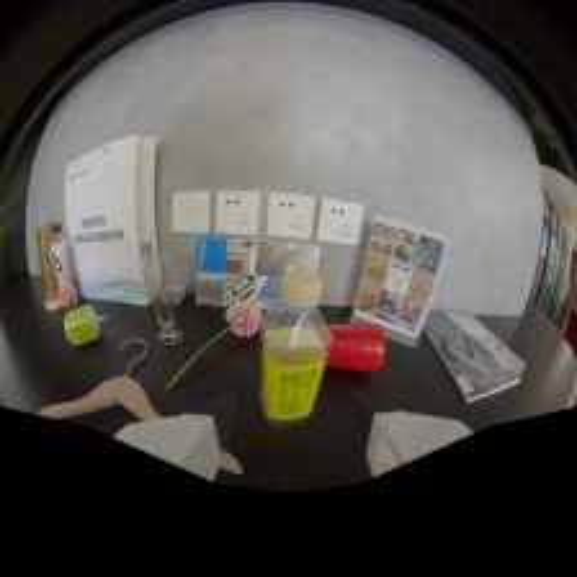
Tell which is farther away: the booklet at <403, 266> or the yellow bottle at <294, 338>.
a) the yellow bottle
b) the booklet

b) the booklet

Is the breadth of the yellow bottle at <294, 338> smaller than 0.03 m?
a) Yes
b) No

b) No

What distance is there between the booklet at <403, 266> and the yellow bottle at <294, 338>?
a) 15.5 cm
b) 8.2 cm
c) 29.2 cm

c) 29.2 cm

